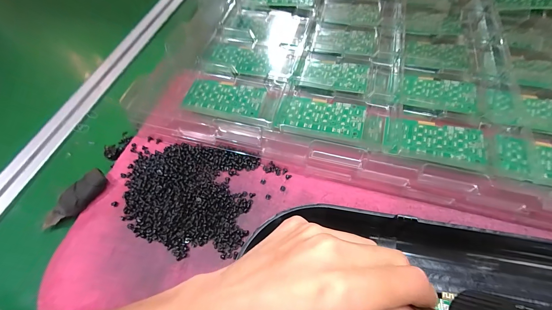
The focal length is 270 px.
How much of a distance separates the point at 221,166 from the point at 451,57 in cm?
31.7

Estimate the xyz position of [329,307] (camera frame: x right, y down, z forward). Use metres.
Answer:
(0.025, 0.071, 0.123)

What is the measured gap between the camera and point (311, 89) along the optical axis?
0.317m

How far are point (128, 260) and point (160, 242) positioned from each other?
0.032 m

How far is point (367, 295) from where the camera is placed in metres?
0.125

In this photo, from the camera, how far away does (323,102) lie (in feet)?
0.998

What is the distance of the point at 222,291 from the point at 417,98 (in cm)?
28.5

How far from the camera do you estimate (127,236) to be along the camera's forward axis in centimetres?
25.4

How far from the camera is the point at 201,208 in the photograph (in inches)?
10.20

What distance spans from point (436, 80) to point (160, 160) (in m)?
0.331

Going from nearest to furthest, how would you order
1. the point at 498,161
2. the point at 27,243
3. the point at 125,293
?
1. the point at 125,293
2. the point at 498,161
3. the point at 27,243

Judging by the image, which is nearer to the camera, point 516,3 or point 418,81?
point 418,81

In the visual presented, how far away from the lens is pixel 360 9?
0.395 metres

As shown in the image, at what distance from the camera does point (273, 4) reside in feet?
1.284

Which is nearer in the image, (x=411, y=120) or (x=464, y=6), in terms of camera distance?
(x=411, y=120)

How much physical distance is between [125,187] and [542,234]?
1.335ft

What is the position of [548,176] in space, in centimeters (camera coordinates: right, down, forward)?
(25.6, 2.0, 24.9)

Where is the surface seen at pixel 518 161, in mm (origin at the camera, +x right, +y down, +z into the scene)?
(236, 6, 259)

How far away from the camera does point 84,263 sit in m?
0.246

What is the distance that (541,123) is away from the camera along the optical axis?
28.3cm

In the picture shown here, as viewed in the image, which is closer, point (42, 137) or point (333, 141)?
point (333, 141)

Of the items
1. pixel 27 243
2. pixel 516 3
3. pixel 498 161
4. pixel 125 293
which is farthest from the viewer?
pixel 516 3

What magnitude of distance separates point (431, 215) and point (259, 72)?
0.248 meters
